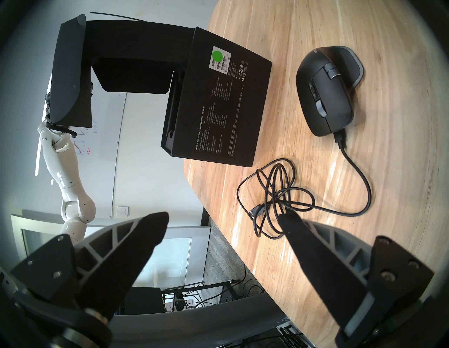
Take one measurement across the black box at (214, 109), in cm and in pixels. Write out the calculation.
Real size ≈ 20.7 cm
Endpoints: (204, 160), (228, 40)
Apparent size = √((228 − 204)² + (160 − 40)²) = 122 px
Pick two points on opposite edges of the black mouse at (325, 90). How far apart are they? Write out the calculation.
Real size ≈ 6.5 cm
Endpoints: (298, 95), (355, 85)
Apparent size = √((355 − 298)² + (95 − 85)²) = 58 px
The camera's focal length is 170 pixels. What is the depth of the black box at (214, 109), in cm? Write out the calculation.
Distance = focal length × real size ÷ apparent size = 170 × 20.7 ÷ 122 = 28.8 cm
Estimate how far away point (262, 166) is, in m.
0.304
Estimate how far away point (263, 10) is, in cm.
34.9
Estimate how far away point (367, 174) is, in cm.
15.1
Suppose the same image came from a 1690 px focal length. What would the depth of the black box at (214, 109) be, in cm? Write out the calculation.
Distance = focal length × real size ÷ apparent size = 1690 × 20.7 ÷ 122 = 286.7 cm
